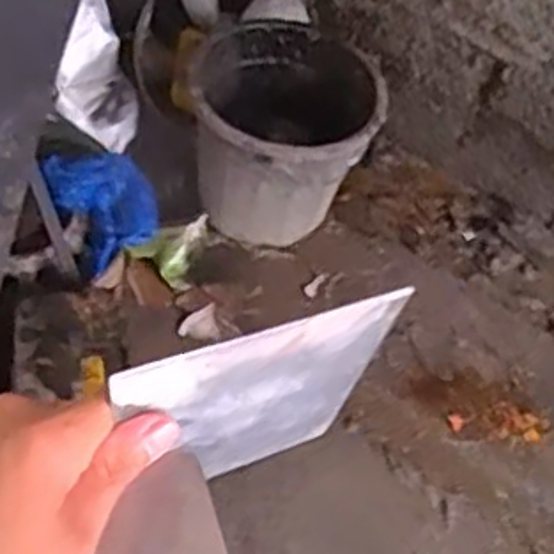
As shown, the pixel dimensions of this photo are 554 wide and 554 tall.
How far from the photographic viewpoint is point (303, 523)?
142.1 centimetres

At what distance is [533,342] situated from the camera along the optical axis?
1.635m

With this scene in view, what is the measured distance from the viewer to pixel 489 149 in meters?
1.738

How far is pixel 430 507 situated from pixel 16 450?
1.178 meters

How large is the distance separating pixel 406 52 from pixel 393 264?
354 millimetres

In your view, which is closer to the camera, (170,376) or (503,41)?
(170,376)

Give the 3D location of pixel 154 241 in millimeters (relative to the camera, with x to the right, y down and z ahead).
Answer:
(-190, -55, 1537)

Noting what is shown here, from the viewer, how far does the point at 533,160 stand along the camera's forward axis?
66.99 inches

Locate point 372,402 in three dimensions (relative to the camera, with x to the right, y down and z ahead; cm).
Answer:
(14.4, 19.0, 150.1)

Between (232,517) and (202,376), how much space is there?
105.2cm

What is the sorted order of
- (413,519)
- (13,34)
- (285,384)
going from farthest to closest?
(413,519)
(13,34)
(285,384)

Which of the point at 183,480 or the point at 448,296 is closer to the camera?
the point at 183,480

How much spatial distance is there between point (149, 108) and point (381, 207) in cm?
43.9

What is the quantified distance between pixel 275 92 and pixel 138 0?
29.1cm

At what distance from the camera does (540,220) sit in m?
1.757

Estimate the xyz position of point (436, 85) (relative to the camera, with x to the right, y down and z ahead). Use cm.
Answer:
(26.6, -32.0, 170.5)

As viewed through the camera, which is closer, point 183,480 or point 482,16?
point 183,480

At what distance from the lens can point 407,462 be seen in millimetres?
1475

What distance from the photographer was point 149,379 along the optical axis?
1.239 feet

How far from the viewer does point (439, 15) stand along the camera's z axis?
161.3 cm

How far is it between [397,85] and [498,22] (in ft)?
0.760

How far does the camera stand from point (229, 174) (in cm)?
157.9

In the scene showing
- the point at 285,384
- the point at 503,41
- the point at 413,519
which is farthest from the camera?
the point at 503,41
